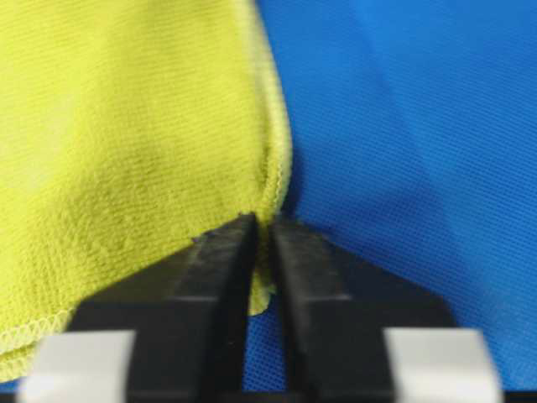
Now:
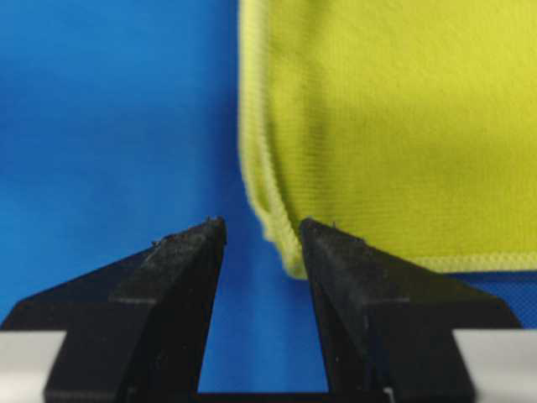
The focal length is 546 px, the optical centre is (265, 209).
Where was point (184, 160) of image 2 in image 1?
out of view
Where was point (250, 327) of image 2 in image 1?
out of view
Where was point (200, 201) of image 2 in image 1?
out of view
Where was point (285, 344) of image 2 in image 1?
out of view
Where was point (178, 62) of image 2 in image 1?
out of view
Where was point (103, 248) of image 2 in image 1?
out of view
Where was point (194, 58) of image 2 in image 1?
out of view
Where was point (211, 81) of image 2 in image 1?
out of view
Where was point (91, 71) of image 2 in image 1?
out of view
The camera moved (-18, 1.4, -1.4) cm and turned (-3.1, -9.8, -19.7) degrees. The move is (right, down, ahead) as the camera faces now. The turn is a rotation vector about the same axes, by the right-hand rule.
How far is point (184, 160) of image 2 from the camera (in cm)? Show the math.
Match in image 1: out of view, so can't triangulate
Depth by eye ≈ 21.9 cm
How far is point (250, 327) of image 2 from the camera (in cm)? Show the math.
Match in image 1: out of view, so can't triangulate
Depth by eye ≈ 20.8 cm
